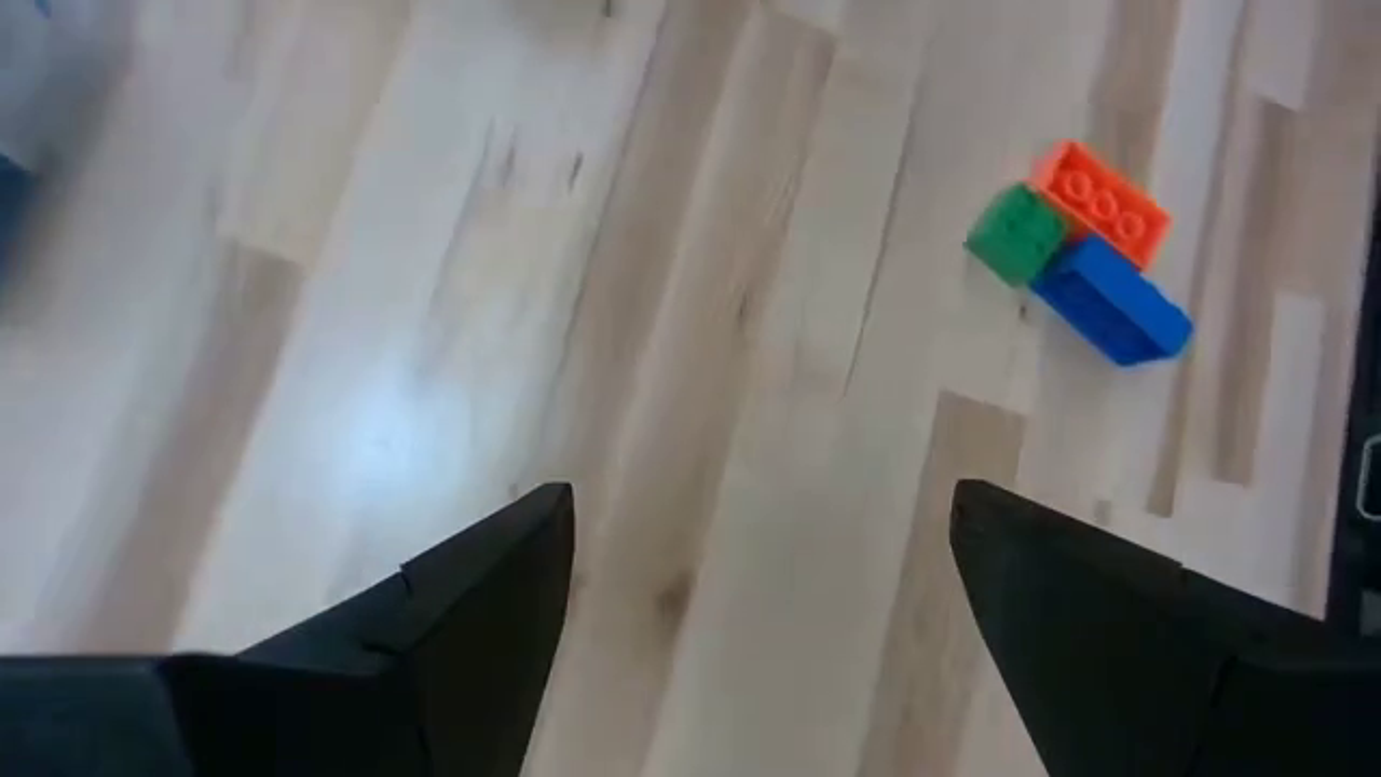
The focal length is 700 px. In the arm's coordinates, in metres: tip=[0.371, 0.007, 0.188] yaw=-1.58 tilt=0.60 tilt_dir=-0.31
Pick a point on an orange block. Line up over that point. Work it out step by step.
Orange block: pixel (1105, 206)
Where the gripper would land: (637, 540)
Offset right in the image ≈ 0.213 m
Offset up in the image ≈ 0.151 m
Image right, in the arm's axes = (cos(yaw), sin(yaw)) = (cos(-1.58), sin(-1.58)) = (-0.009, -1.000)
Image up, in the arm's axes = (-sin(yaw), cos(yaw)) = (1.000, -0.009)
Move = offset right · image right + offset up · image up = 0.213 · (-0.009, -1.000) + 0.151 · (1.000, -0.009) = (0.149, -0.214) m
New position = tip + move = (0.371, 0.007) + (0.149, -0.214) = (0.520, -0.207) m
Distance to move = √(0.149² + (-0.214)²) = 0.261 m
Lined up already (within 0.02 m)? 0.261 ≥ 0.02, so no
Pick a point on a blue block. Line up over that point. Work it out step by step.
Blue block: pixel (1090, 283)
Where the gripper would land: (637, 540)
Offset right in the image ≈ 0.193 m
Offset up in the image ≈ 0.109 m
Image right, in the arm's axes = (cos(yaw), sin(yaw)) = (cos(-1.58), sin(-1.58)) = (-0.009, -1.000)
Image up, in the arm's axes = (-sin(yaw), cos(yaw)) = (1.000, -0.009)
Move = offset right · image right + offset up · image up = 0.193 · (-0.009, -1.000) + 0.109 · (1.000, -0.009) = (0.107, -0.194) m
New position = tip + move = (0.371, 0.007) + (0.107, -0.194) = (0.478, -0.187) m
Distance to move = √(0.107² + (-0.194)²) = 0.222 m
Lined up already (within 0.02 m)? 0.222 ≥ 0.02, so no
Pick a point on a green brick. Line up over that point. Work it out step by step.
Green brick: pixel (1015, 240)
Where the gripper would land: (637, 540)
Offset right in the image ≈ 0.164 m
Offset up in the image ≈ 0.131 m
Image right, in the arm's axes = (cos(yaw), sin(yaw)) = (cos(-1.58), sin(-1.58)) = (-0.009, -1.000)
Image up, in the arm's axes = (-sin(yaw), cos(yaw)) = (1.000, -0.009)
Move = offset right · image right + offset up · image up = 0.164 · (-0.009, -1.000) + 0.131 · (1.000, -0.009) = (0.130, -0.165) m
New position = tip + move = (0.371, 0.007) + (0.130, -0.165) = (0.501, -0.158) m
Distance to move = √(0.130² + (-0.165)²) = 0.210 m
Lined up already (within 0.02 m)? 0.210 ≥ 0.02, so no
